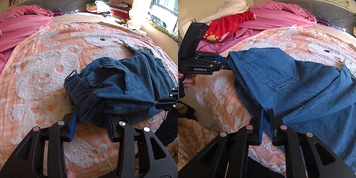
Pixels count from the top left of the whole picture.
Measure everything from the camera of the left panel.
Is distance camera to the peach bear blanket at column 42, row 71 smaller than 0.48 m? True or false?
true
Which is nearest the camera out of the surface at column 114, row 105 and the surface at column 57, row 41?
surface at column 114, row 105
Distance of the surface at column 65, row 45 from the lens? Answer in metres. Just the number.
0.297
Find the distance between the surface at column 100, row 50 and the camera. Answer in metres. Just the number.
0.289
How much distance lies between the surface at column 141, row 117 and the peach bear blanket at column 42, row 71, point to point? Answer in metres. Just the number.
0.280
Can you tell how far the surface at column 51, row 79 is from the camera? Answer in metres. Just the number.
0.201
